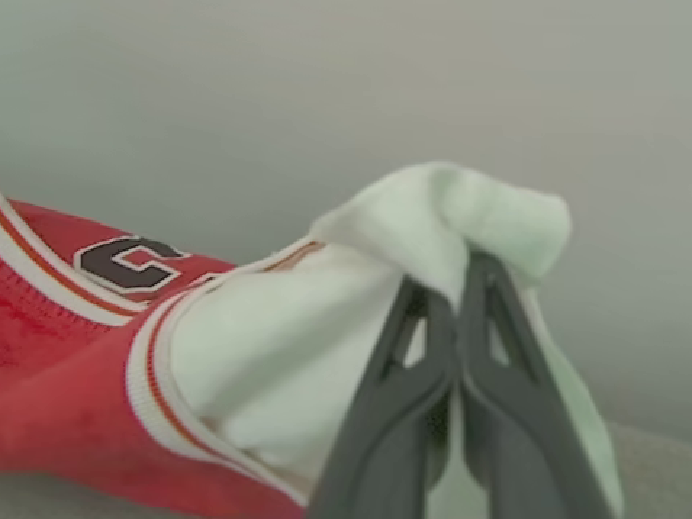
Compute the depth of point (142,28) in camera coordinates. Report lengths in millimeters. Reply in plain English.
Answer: Close to 413 millimeters.
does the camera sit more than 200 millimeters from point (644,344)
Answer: yes
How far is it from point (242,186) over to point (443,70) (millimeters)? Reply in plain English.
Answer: I get 168 millimeters.
